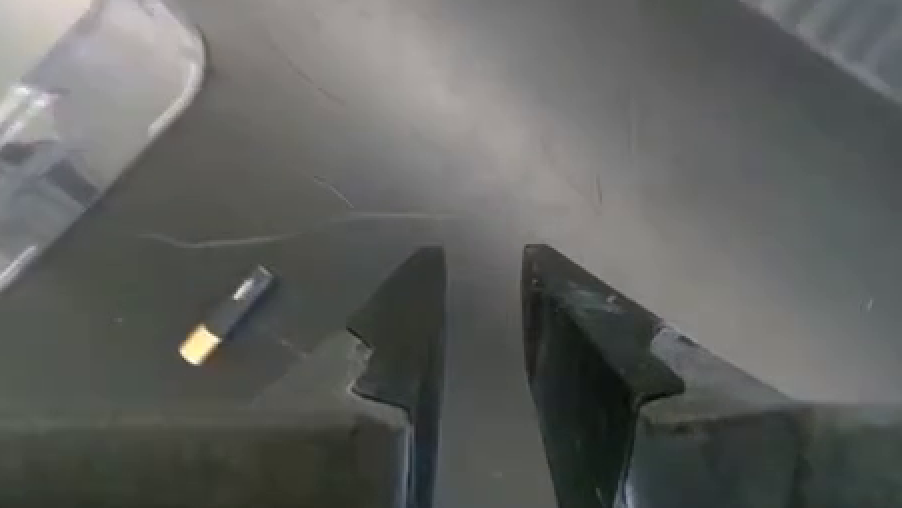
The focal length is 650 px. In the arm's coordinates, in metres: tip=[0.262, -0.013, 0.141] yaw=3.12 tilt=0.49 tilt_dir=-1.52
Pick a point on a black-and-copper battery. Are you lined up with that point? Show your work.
Black-and-copper battery: pixel (231, 313)
Spot straight below the gripper: (459, 265)
Gap right in the picture ≈ -0.088 m
Gap up in the picture ≈ -0.019 m
Picture right, in the arm's axes = (cos(yaw), sin(yaw)) = (cos(3.12), sin(3.12)) = (-1.000, 0.022)
Picture up, in the arm's axes = (-sin(yaw), cos(yaw)) = (-0.022, -1.000)
Move = gap right × picture right + gap up × picture up = -0.088 × (-1.000, 0.022) + (-0.019) × (-0.022, -1.000) = (0.088, 0.017) m
New position = tip + move = (0.262, -0.013) + (0.088, 0.017) = (0.350, 0.004) m
Distance to move = √(0.088² + 0.017²) = 0.090 m
Lined up (within 0.02 m)? 0.090 ≥ 0.02, so no
